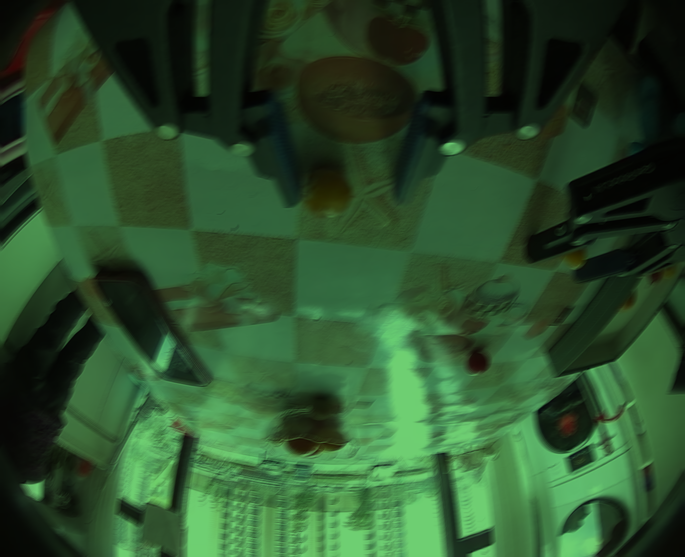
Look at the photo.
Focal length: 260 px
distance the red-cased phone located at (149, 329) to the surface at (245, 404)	173mm
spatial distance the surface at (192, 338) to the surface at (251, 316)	80mm
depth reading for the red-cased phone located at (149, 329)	185mm
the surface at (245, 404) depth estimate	295mm
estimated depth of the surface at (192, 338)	205mm
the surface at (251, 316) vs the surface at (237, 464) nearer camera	the surface at (251, 316)
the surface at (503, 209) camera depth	134mm
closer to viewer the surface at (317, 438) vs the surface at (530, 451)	the surface at (317, 438)
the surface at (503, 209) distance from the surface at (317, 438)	282mm
